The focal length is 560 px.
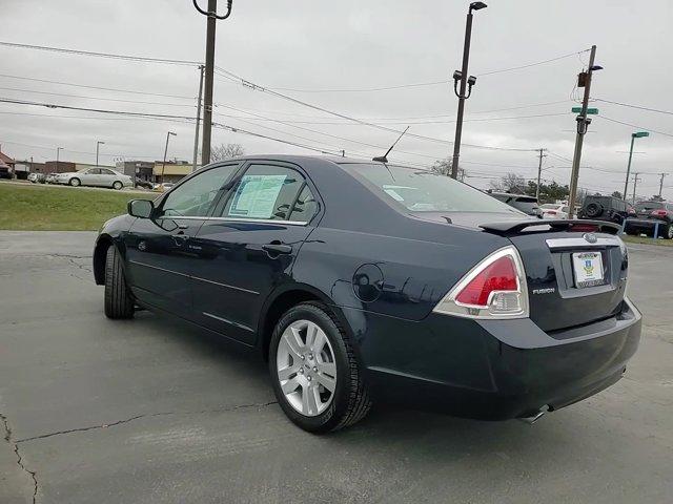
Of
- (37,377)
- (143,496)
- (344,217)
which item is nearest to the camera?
(143,496)

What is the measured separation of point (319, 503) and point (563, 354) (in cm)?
127

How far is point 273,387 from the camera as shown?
331 cm

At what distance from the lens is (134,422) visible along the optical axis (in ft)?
10.1

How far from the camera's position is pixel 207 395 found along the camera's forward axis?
3.54 m

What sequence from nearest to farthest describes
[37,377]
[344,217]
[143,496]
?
[143,496]
[344,217]
[37,377]

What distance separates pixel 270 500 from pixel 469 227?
1.54 m

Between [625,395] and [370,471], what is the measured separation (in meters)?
2.29

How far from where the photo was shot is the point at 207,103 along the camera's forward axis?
14.0 meters

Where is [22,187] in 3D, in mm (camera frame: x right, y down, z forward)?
(-11649, -2400, 20609)

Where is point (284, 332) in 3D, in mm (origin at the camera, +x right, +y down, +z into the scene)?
(-296, 458, 3162)

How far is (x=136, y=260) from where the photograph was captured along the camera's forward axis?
15.2 feet

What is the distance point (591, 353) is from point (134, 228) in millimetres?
3671

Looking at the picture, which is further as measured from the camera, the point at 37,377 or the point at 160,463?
the point at 37,377

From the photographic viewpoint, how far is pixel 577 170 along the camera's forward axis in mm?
21656

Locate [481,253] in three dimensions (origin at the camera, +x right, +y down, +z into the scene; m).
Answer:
(0.64, 0.01, 2.47)

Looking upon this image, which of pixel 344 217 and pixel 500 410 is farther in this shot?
pixel 344 217

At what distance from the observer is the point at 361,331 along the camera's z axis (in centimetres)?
273

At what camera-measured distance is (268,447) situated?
2898mm

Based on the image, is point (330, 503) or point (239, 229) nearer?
point (330, 503)

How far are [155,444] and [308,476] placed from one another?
0.84m

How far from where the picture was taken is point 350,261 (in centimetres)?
282

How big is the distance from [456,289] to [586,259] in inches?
33.3
